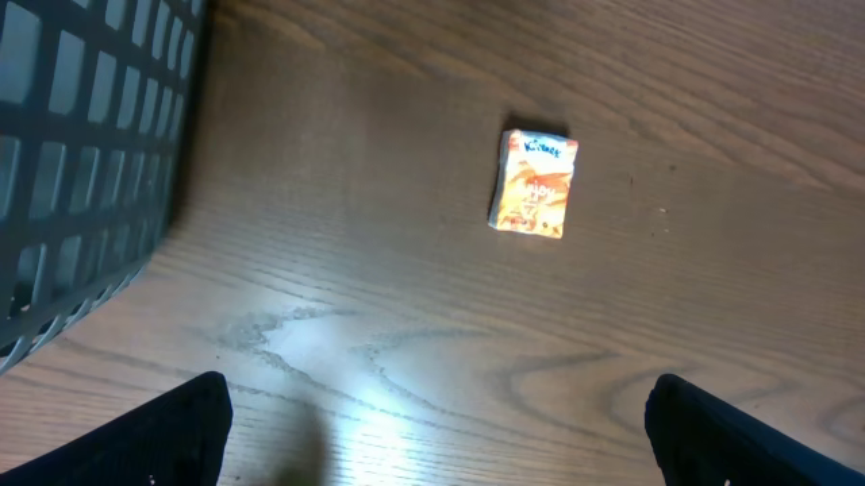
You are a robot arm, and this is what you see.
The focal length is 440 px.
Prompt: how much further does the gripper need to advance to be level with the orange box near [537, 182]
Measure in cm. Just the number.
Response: 22.9

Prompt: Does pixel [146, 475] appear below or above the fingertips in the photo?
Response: below

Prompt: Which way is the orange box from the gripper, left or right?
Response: right

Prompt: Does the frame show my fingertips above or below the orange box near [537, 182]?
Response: below

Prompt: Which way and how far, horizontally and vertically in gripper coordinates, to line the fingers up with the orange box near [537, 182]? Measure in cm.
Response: 7.2 right, 2.6 down

